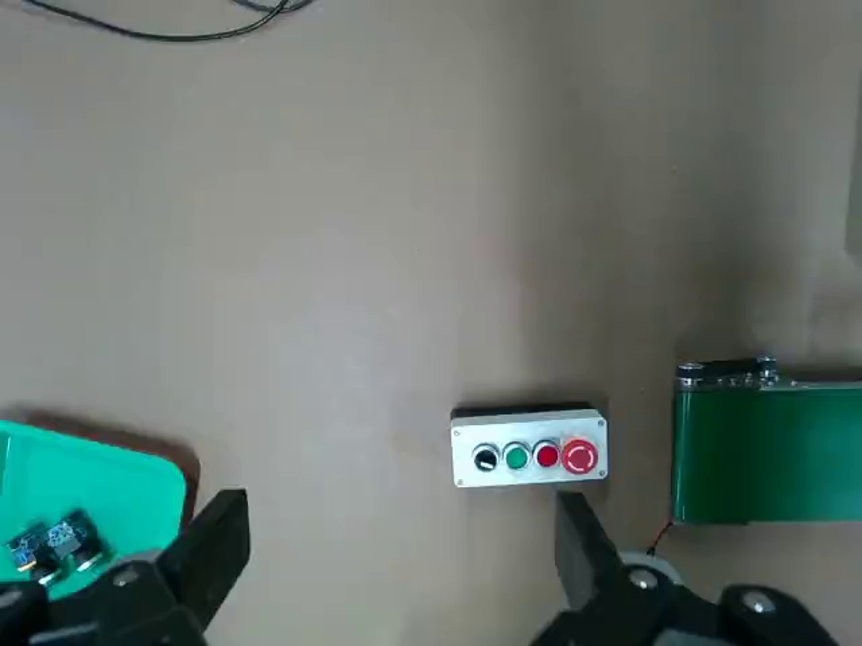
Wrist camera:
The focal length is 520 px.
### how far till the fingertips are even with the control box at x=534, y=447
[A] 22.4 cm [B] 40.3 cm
B

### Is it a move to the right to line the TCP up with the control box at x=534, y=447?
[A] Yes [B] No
A

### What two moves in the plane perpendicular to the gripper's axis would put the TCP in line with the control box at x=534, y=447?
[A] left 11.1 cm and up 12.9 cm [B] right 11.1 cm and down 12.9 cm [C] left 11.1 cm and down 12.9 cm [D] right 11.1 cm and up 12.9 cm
B

